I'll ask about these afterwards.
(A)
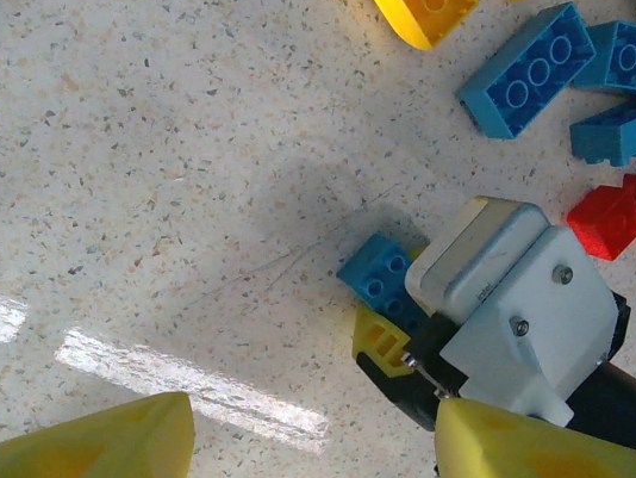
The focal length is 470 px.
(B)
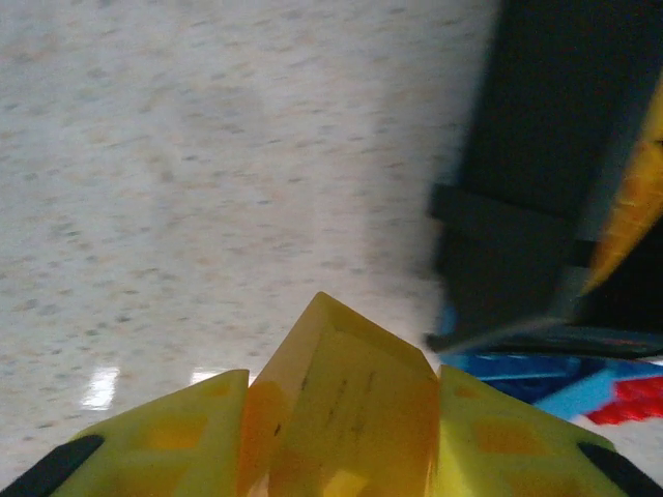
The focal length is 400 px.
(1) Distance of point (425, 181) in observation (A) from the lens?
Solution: 0.249 meters.
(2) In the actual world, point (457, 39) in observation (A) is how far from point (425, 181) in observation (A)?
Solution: 0.072 meters.
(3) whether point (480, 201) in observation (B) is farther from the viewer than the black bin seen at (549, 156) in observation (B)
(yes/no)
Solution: Yes.
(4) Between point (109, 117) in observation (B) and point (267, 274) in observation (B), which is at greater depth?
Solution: Point (267, 274) in observation (B).
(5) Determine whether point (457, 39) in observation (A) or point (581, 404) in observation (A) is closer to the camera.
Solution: Point (581, 404) in observation (A).
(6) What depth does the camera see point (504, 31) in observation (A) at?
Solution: 0.245 meters.
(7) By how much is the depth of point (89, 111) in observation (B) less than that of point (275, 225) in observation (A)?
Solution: 0.095 meters.
